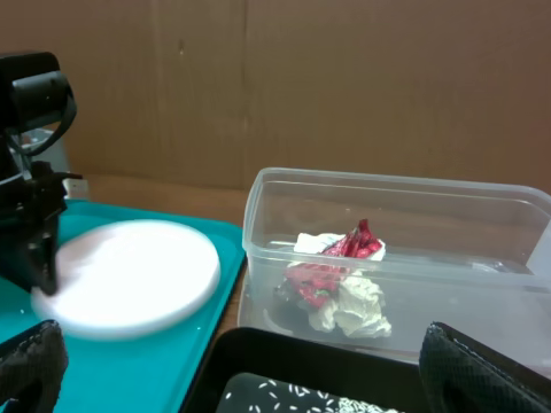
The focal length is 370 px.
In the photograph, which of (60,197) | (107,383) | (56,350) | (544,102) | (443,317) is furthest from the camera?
(544,102)

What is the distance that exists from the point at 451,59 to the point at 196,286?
44.2 centimetres

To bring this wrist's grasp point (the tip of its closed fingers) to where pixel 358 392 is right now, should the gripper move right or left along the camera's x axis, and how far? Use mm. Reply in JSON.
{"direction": "right", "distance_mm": 71}

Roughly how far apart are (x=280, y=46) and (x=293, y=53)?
2.1cm

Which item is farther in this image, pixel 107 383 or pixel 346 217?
pixel 346 217

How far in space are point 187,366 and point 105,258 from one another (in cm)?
17.7

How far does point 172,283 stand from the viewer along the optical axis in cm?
38.7

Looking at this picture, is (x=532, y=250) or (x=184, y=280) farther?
(x=532, y=250)

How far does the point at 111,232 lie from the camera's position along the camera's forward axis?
449 millimetres

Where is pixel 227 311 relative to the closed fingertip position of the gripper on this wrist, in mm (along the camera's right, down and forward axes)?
(-39, 70, 272)

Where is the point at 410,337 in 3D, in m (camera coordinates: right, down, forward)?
(0.111, 0.109, 0.319)

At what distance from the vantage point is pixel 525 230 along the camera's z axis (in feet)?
1.424

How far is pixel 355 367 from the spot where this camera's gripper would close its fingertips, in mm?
218

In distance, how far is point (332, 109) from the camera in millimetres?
567

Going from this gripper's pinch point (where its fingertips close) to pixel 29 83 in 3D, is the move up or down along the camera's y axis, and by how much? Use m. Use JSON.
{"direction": "up", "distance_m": 0.141}

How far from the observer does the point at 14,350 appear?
7.1cm

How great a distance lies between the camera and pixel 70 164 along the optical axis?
686 mm

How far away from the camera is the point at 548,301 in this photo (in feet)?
0.964

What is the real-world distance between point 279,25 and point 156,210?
324 mm

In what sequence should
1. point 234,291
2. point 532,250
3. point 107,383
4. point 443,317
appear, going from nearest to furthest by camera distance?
point 107,383
point 443,317
point 234,291
point 532,250

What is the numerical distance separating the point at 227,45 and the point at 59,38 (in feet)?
0.958

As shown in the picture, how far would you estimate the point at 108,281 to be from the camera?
37.7 centimetres

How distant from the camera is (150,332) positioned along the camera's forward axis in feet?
1.087

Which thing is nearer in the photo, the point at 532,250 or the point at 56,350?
the point at 56,350

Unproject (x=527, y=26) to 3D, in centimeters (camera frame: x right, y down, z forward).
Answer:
(31.1, -22.3, 48.8)

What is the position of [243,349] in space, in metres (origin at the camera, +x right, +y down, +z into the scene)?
(-0.026, 0.114, 0.295)

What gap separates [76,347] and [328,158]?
0.437 m
